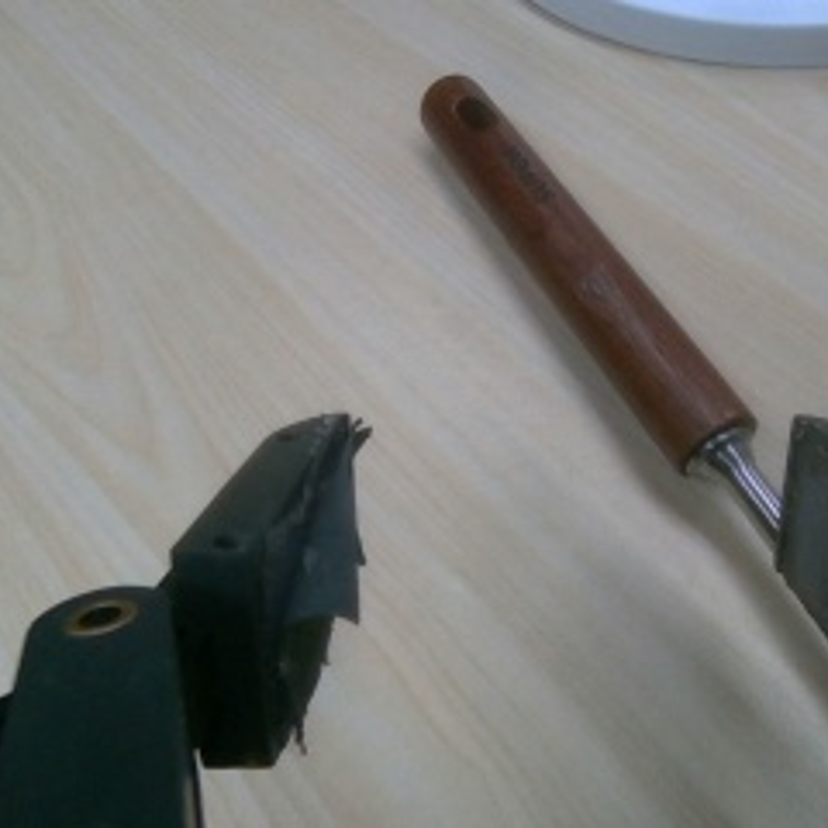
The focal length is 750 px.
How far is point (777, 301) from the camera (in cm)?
16.8
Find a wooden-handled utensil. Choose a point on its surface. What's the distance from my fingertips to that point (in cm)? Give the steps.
Where the fingertips would meet: pixel (558, 457), depth: about 11.2 cm
Wooden-handled utensil: pixel (581, 267), depth: about 15.5 cm
Ahead = object depth - fingertip depth = 15.5 - 11.2 = 4.3 cm
Right of the fingertips: about 0.8 cm
Down from the fingertips: about -3.7 cm
Straight-line distance = sqrt(ahead^2 + right^2 + down^2) = sqrt(4.3^2 + 0.8^2 + (-3.7)^2) = 5.7 cm
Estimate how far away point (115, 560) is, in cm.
15.5
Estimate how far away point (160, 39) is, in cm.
24.5
